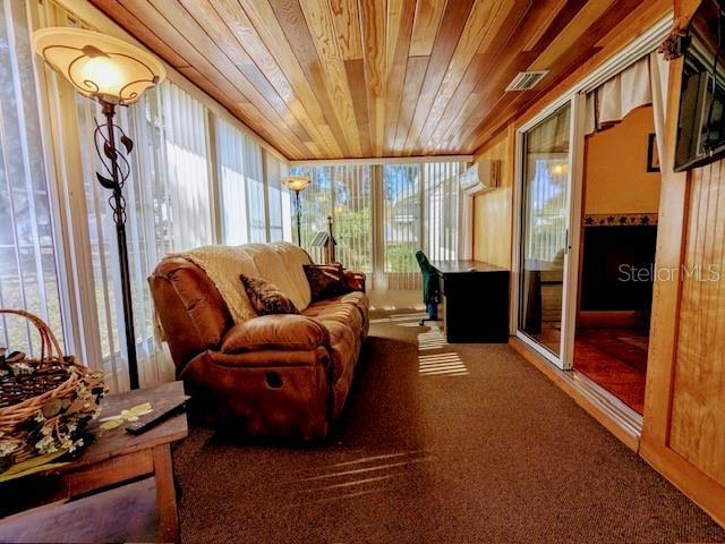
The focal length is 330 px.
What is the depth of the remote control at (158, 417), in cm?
103.2
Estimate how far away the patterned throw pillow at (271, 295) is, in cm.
210.5
